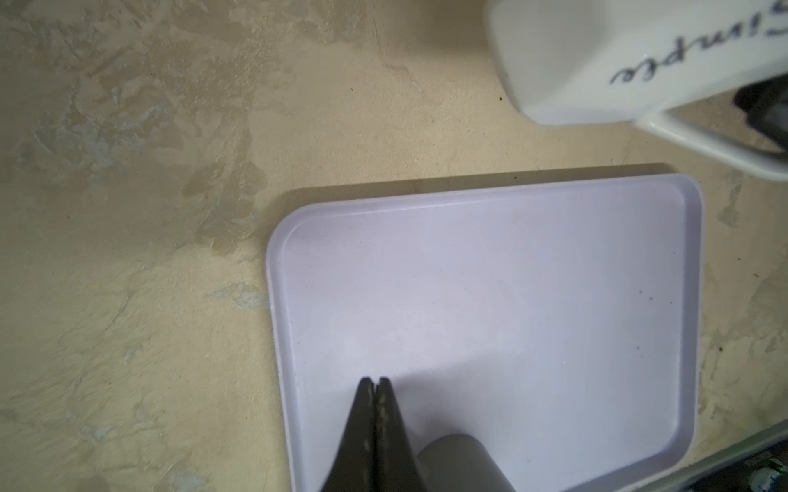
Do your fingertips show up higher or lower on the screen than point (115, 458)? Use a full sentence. In the picture, the fingertips appear higher than point (115, 458).
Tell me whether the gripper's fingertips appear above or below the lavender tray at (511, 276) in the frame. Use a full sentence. The gripper's fingertips appear below the lavender tray at (511, 276) in the frame.
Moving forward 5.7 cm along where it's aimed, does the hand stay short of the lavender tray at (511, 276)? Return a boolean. true
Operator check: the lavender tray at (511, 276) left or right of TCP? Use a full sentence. The lavender tray at (511, 276) is positioned to the gripper's right.
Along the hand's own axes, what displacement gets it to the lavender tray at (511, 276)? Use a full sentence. Go 10.5 cm to the right, 3.7 cm down and 12.1 cm forward.
